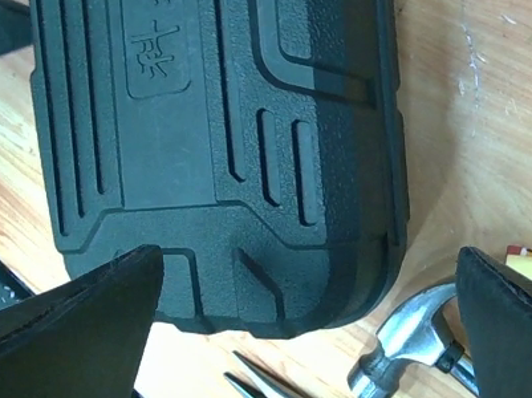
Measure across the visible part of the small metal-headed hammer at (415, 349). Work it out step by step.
Real size ≈ 4.2 cm
Opposite edges: (357, 363), (456, 341)
Apparent size = √((456 - 357)² + (363 - 341)²) = 101 px
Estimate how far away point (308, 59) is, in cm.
15.2
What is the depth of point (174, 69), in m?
0.172
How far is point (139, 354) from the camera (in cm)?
13.3
